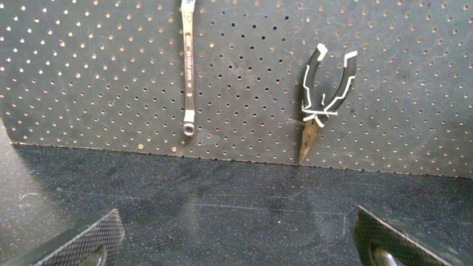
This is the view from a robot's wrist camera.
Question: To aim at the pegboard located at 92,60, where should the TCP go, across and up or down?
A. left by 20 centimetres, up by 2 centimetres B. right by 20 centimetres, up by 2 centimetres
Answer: A.

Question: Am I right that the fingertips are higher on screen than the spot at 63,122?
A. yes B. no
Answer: B.

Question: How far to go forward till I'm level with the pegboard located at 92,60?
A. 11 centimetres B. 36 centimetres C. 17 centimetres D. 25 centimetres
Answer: D.

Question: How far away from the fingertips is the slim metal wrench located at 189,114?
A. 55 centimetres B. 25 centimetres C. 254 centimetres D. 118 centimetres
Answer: B.

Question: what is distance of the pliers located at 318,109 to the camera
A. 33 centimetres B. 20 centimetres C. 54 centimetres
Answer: A.

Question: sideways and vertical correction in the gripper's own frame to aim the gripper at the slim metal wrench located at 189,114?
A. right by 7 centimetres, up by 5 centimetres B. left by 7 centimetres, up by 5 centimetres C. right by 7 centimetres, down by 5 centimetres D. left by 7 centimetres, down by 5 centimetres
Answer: D.

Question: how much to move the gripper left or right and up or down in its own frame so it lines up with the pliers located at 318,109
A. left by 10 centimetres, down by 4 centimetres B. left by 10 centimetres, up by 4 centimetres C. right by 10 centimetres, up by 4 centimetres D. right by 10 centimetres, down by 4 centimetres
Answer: D.

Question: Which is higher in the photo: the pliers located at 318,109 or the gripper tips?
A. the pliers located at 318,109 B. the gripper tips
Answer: A.

